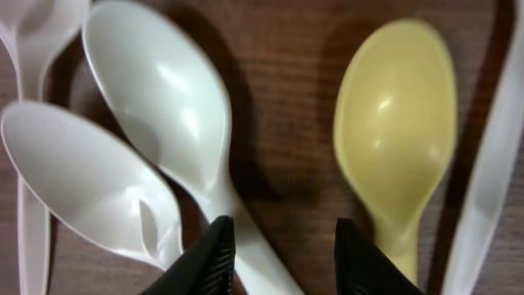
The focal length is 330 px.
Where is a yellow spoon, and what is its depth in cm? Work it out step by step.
Location: (394, 133)
Endpoints: (334, 129), (449, 161)
Span in pixels = √((449 - 334)² + (161 - 129)²) = 119 px
Actual span ≈ 3.3 cm
Distance = focal length × actual span / span in pixels = 330 × 3.3 / 119 = 9.2 cm
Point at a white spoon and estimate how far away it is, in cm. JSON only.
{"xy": [99, 188], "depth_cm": 9.9}
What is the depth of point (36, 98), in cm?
10.2
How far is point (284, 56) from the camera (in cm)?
9.7
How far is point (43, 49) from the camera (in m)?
0.10
